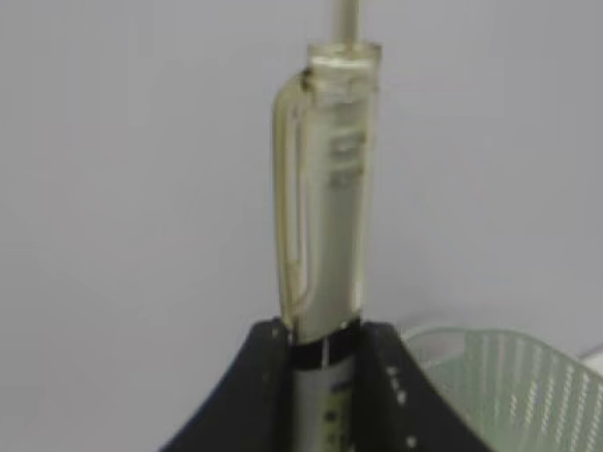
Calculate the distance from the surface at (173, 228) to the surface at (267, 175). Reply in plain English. Roughly 0.055 m.
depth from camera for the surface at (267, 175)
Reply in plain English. The camera is 0.349 m from the surface at (267, 175).
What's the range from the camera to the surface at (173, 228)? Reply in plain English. 0.332 m from the camera.
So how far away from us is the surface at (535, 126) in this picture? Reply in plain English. Maybe 0.445 m.
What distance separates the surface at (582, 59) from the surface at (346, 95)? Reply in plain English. It's about 0.404 m.
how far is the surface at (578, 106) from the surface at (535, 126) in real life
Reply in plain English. Roughly 0.041 m in a straight line.
